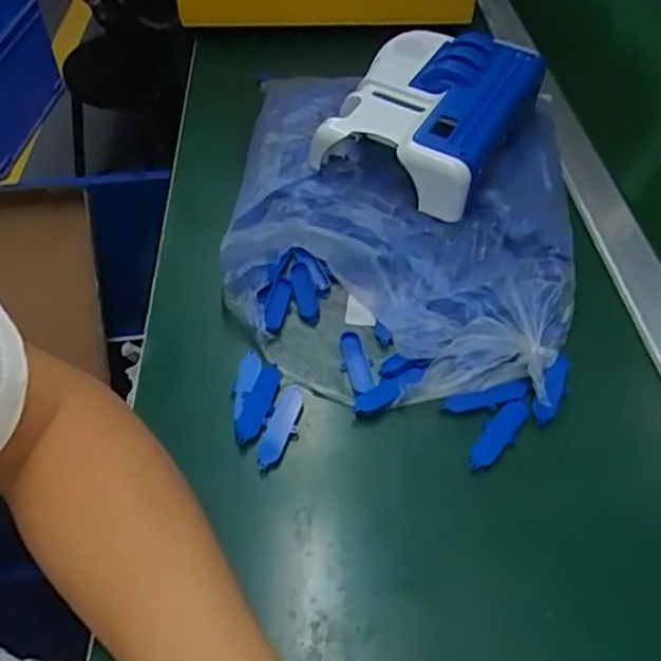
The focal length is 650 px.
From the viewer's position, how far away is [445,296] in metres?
0.450

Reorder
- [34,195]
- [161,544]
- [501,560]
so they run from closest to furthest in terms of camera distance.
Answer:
1. [161,544]
2. [501,560]
3. [34,195]

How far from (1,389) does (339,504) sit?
18.4cm

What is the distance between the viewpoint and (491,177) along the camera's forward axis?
50.3 cm

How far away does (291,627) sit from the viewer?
32.5 centimetres

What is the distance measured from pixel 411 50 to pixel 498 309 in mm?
240

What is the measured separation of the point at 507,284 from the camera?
0.437 m

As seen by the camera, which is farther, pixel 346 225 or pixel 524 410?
pixel 346 225

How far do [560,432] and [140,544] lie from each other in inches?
9.74

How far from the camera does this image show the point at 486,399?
0.406 metres

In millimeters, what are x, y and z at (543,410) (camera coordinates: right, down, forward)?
(130, 49, 399)

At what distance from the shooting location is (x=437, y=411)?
40.8 centimetres

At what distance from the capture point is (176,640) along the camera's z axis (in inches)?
10.65

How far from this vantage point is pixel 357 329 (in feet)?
1.499

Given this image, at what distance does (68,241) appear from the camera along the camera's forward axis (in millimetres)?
856

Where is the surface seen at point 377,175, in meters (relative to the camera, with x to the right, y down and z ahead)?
(0.037, -0.123, 0.518)

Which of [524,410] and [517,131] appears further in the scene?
[517,131]

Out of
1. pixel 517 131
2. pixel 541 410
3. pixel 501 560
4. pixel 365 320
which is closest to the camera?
pixel 501 560

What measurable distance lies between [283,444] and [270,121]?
0.945 feet

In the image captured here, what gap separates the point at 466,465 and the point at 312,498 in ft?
0.298

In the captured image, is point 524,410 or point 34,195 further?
point 34,195

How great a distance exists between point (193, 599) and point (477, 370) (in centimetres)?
21.7

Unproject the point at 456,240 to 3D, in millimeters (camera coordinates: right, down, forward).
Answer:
(91, -65, 469)
